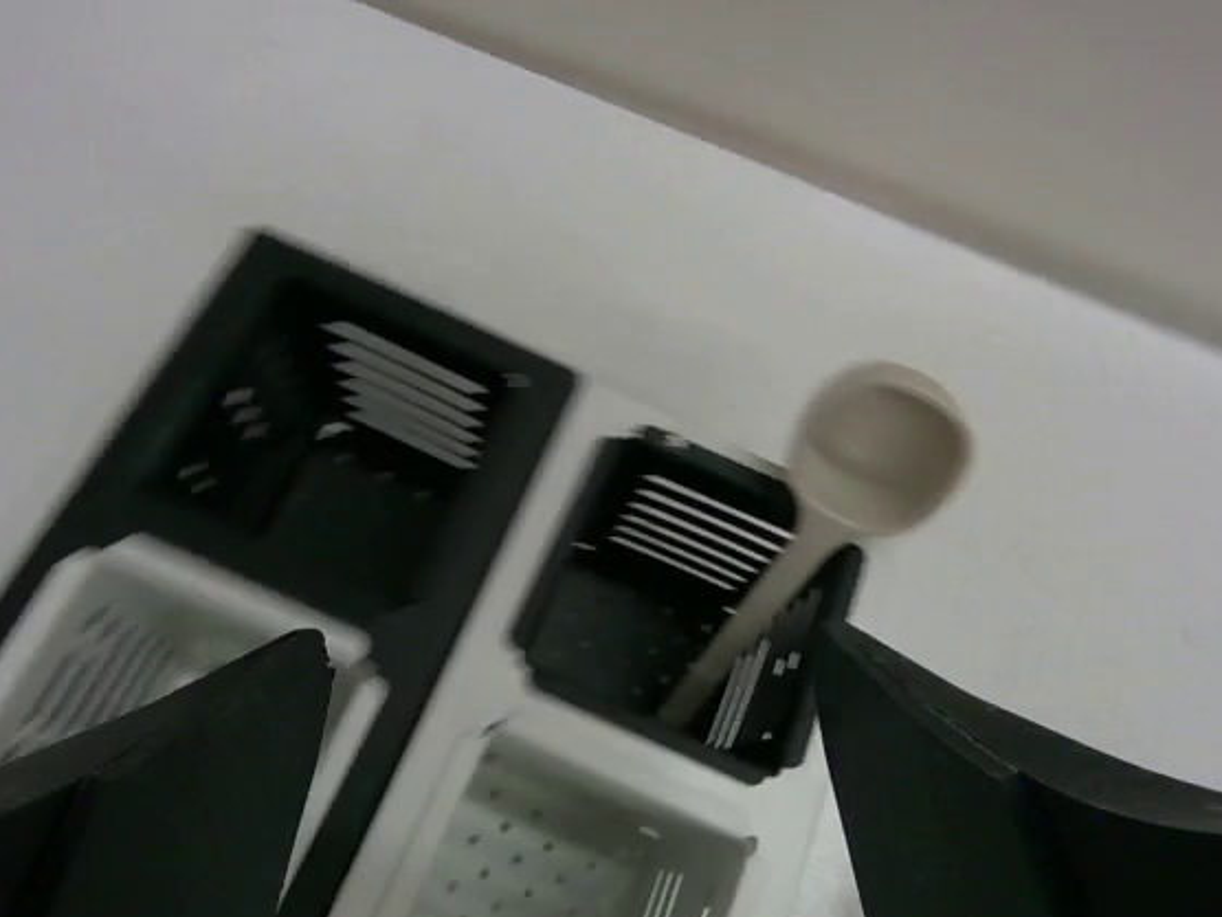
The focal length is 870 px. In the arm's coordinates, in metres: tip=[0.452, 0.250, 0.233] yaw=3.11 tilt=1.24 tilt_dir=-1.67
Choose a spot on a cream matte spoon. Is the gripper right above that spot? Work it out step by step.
Cream matte spoon: pixel (882, 449)
Where the gripper would land: (527, 716)
Error right in the picture ≈ 0.093 m
Error up in the picture ≈ 0.069 m
Picture right, in the arm's axes = (cos(yaw), sin(yaw)) = (cos(3.11), sin(3.11)) = (-1.000, 0.032)
Picture up, in the arm's axes = (-sin(yaw), cos(yaw)) = (-0.032, -1.000)
Move = error right × picture right + error up × picture up = 0.093 × (-1.000, 0.032) + 0.069 × (-0.032, -1.000) = (-0.095, -0.066) m
Target = tip + move = (0.452, 0.250) + (-0.095, -0.066) = (0.357, 0.184) m
Distance to move = √((-0.095)² + (-0.066)²) = 0.116 m
Lined up (within 0.02 m)? 0.116 ≥ 0.02, so no
